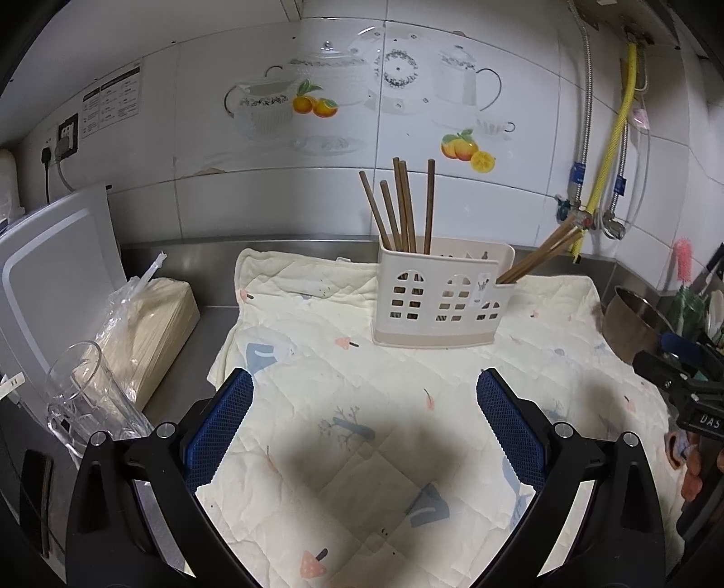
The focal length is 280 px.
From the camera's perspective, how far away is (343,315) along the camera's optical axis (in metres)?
0.424

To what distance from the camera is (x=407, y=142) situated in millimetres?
369

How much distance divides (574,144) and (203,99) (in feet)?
2.145

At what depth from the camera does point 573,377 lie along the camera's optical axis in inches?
12.72

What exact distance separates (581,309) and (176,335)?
0.766 m

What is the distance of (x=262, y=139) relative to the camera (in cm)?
34.4

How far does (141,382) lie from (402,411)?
311 mm

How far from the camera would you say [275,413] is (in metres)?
0.271

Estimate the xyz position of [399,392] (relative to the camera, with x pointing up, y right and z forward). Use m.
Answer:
(-0.118, 0.042, 0.314)

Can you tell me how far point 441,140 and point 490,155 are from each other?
0.294 ft

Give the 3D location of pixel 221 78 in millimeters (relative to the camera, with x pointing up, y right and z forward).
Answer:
(317, -213, 280)

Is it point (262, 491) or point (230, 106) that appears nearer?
point (262, 491)

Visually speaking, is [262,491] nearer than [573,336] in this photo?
Yes

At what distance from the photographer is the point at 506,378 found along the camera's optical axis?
1.092ft

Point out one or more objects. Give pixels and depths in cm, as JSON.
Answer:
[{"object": "quilted mat", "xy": [344, 434], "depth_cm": 25.9}]

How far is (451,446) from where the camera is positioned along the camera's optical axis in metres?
0.249

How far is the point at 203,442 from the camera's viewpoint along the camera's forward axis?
0.213 feet
